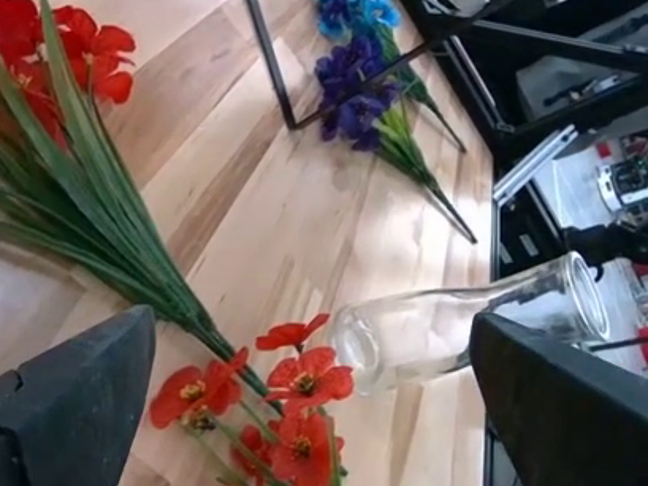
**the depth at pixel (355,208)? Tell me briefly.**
Somewhere near 16.1 inches.

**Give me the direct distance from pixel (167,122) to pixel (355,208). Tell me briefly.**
Roughly 7.1 inches.

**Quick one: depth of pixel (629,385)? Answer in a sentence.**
Its depth is about 3.1 inches.

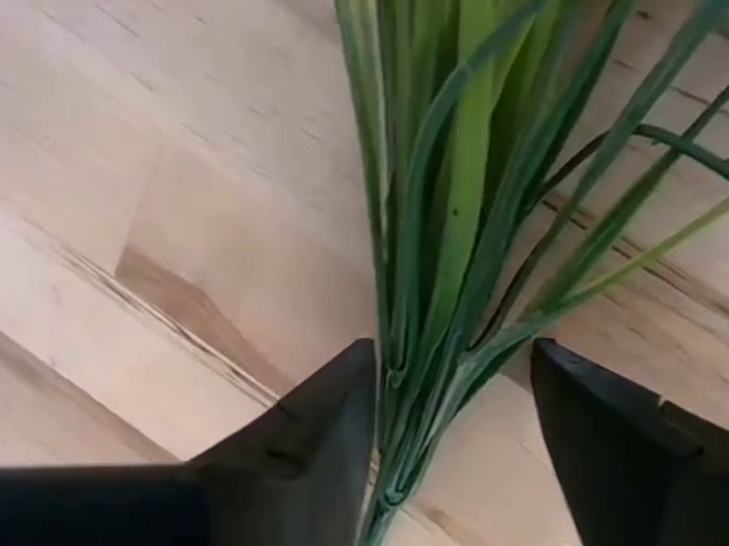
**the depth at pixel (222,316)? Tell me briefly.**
Somewhere near 4.9 inches.

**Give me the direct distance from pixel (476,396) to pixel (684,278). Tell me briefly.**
Roughly 1.9 inches.

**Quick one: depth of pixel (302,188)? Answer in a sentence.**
Its depth is about 4.1 inches.

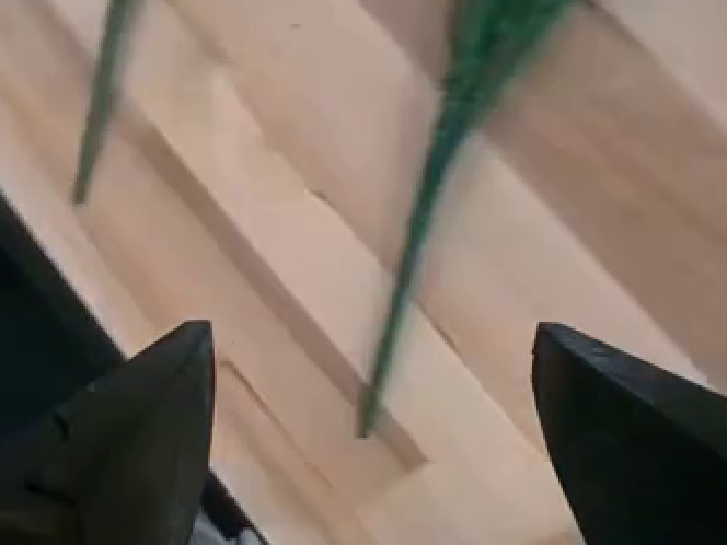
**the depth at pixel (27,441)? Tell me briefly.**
Somewhere near 2.7 inches.

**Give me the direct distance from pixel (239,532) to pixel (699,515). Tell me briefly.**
Roughly 10.3 inches.

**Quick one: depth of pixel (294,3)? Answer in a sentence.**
Its depth is about 8.2 inches.

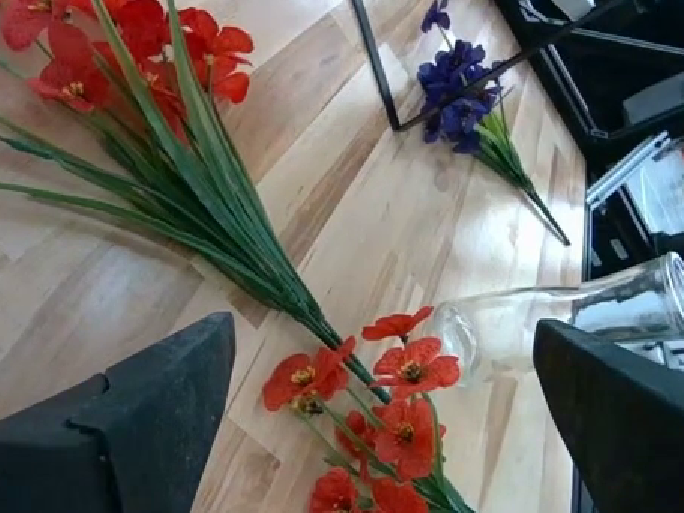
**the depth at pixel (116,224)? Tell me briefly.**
Somewhere near 7.6 inches.

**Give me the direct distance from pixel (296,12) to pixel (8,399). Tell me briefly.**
Roughly 10.9 inches.

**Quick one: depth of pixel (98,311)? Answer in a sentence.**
Its depth is about 7.0 inches.

